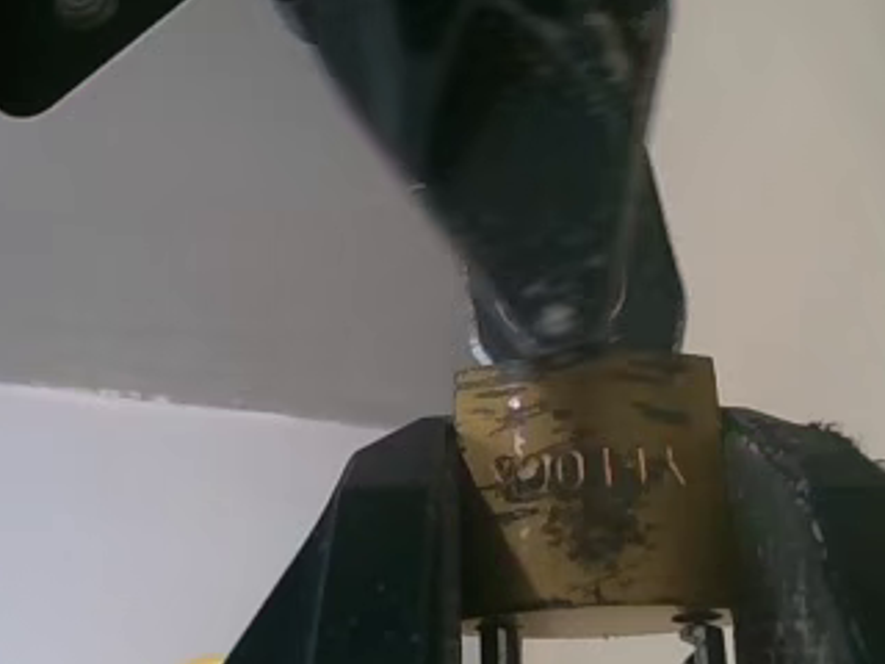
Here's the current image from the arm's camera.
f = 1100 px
**Looking at the brass padlock near (590, 455), how wide is it, in mm? Leave out the unit.**
20

